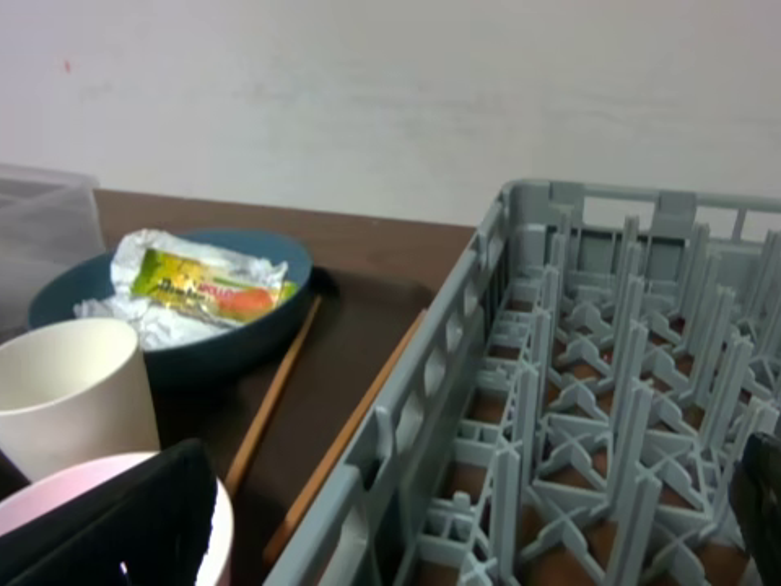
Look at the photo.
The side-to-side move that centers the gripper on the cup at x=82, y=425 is 0.178 meters to the left.
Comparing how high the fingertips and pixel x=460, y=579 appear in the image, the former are higher.
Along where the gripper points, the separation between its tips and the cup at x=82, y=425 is 0.121 meters.
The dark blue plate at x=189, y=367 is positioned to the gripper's left.
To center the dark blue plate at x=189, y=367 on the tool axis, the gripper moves 0.186 meters to the left and 0.121 meters down.
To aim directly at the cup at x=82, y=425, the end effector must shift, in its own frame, down.
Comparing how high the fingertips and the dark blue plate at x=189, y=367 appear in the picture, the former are lower.
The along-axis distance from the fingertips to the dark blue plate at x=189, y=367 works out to 0.225 meters.
